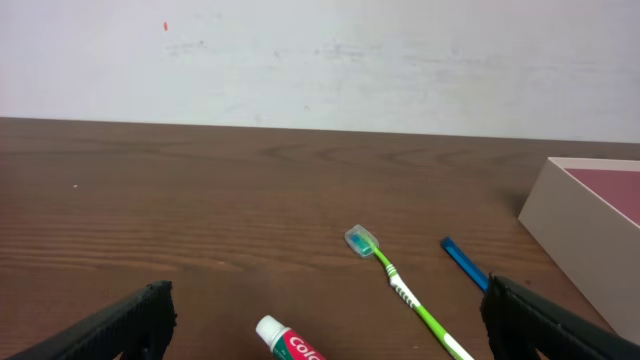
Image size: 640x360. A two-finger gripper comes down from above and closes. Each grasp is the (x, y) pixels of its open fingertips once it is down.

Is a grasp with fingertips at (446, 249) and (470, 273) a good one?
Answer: No

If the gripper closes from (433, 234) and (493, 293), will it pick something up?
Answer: Yes

